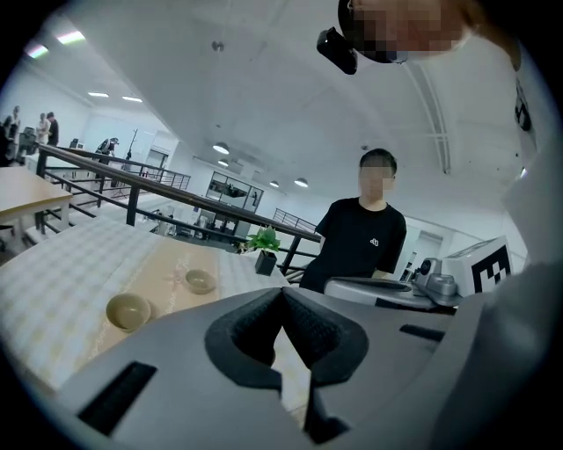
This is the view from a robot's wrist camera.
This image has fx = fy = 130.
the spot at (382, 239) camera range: 19.7 inches
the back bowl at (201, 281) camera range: 17.6 inches
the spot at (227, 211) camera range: 36.0 inches
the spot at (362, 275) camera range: 20.6 inches
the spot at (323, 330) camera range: 2.4 inches
